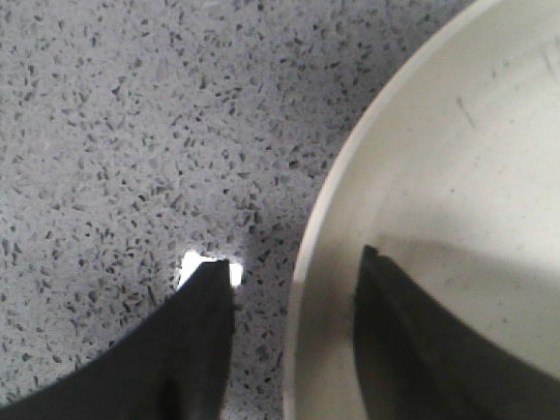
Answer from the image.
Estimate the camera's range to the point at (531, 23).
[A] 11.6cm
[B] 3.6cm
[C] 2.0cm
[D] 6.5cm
[A]
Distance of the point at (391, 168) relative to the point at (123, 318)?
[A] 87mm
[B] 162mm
[A]
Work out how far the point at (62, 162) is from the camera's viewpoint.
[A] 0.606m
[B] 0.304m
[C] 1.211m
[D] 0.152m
[D]
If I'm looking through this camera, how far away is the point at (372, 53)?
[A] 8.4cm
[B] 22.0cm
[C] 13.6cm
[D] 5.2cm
[C]
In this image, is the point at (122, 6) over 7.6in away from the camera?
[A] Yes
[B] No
[B]
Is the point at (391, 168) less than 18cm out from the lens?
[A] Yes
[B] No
[A]
